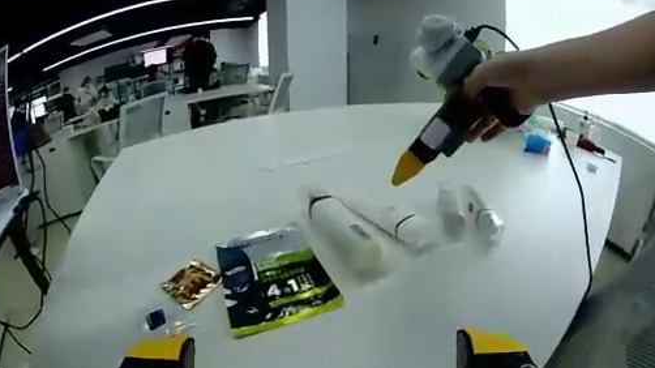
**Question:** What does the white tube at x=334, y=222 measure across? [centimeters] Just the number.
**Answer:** 4.3

